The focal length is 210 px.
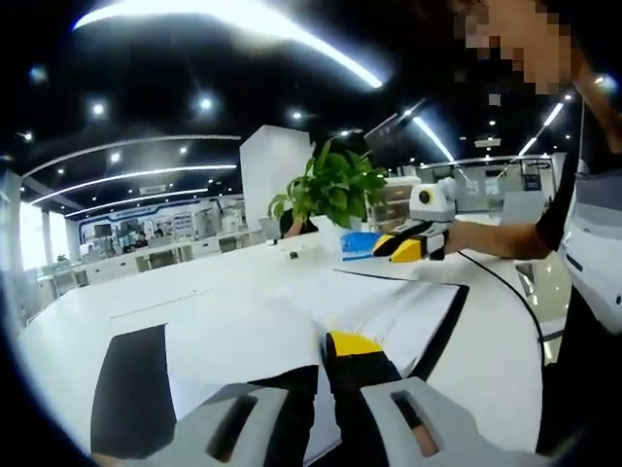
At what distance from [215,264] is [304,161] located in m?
3.351

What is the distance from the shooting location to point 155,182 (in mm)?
4167

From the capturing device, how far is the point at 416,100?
117.58 inches

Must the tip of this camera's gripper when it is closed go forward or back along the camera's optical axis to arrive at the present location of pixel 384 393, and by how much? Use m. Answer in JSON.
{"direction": "back", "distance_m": 0.074}

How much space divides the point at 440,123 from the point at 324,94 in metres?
2.859

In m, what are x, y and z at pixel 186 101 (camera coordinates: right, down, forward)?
(-2.024, -2.048, 2.113)

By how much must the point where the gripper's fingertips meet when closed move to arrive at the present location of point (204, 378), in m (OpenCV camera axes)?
(-0.111, 0.089, 0.019)

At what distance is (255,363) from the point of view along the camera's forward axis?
175mm

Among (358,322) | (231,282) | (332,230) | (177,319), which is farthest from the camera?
(332,230)

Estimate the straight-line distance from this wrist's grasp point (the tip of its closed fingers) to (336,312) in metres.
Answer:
0.155

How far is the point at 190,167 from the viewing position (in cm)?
409.9

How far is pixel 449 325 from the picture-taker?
0.187 m

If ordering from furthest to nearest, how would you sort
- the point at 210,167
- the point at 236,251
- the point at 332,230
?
the point at 210,167 → the point at 236,251 → the point at 332,230

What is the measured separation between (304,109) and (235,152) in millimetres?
1962

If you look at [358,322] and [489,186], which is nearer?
[358,322]

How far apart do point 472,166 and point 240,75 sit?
5.780 m

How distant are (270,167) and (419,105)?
10.226ft

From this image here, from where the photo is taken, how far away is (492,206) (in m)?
4.103

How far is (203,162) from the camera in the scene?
4.187m

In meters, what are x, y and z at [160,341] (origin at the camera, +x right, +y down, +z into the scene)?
(-0.228, 0.148, 0.201)

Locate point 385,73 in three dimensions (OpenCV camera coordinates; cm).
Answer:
(100.0, -251.1, 230.8)

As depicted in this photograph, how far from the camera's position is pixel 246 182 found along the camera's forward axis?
12.268 ft

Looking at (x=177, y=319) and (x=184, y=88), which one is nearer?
(x=177, y=319)

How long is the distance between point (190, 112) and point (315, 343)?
12.168ft

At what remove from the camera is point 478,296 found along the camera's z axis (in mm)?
225

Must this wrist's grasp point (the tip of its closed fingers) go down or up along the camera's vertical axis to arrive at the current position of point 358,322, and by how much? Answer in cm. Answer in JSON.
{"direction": "down", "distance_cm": 5.3}
